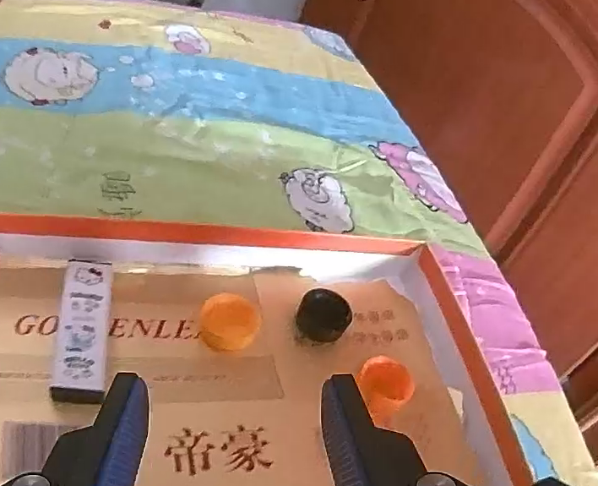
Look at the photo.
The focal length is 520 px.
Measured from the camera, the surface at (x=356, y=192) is 409 millimeters away.
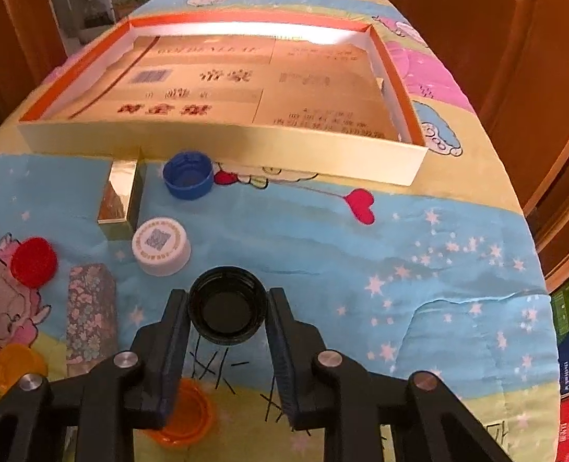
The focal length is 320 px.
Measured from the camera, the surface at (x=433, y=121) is 253 millimeters away.
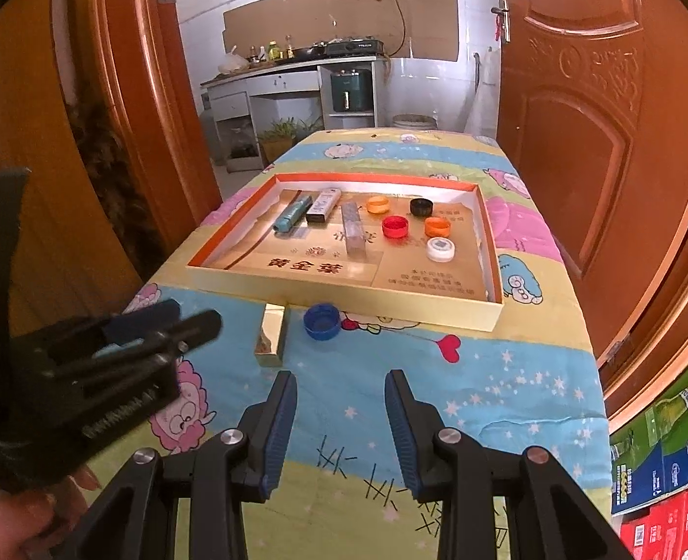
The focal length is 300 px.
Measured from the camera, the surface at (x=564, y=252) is 661 millimeters away.
